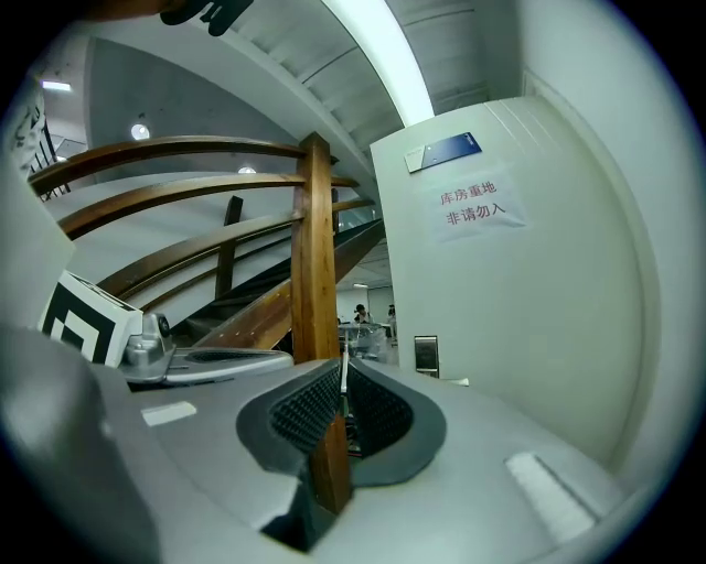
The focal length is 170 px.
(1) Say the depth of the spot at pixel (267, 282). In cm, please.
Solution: 111.5 centimeters
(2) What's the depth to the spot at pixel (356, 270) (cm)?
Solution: 328.2 centimeters
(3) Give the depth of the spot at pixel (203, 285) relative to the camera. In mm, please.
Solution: 1379 millimeters
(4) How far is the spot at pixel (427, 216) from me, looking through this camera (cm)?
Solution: 51.7 centimeters
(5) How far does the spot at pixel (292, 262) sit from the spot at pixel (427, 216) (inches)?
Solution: 23.9 inches
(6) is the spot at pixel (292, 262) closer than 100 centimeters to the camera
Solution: Yes
